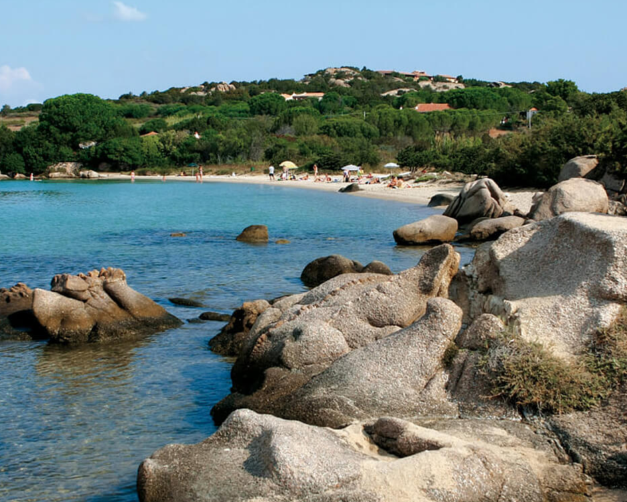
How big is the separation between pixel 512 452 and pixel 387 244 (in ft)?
72.8

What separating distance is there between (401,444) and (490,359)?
1.77 metres

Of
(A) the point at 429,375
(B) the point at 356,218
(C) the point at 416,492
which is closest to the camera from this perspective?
(C) the point at 416,492

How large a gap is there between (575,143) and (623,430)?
33.3 meters

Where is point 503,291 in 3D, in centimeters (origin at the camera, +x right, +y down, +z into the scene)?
(233, 49, 989)

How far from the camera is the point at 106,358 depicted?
13.9m

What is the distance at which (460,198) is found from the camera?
111 feet

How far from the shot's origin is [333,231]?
114 feet

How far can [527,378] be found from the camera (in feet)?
27.0

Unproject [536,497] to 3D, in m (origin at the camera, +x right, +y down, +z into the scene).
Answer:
(1.89, 2.08, 6.87)

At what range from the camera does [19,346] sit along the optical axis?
49.1 feet

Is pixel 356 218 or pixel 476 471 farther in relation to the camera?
pixel 356 218

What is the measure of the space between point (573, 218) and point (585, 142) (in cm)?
3088

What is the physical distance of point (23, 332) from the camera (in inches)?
614

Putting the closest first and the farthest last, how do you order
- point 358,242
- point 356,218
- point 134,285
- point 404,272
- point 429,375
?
point 429,375
point 404,272
point 134,285
point 358,242
point 356,218

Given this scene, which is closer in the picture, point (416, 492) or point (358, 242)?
point (416, 492)

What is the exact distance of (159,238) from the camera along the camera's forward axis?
33491 mm

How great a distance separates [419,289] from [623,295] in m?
2.99

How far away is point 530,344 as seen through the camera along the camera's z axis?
838 cm

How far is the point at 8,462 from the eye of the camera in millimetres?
9394

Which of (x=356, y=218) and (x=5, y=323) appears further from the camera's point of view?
(x=356, y=218)

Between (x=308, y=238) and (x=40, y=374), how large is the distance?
19963 millimetres

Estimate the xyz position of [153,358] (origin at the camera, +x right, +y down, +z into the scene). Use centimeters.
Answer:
(-272, 182, 1390)
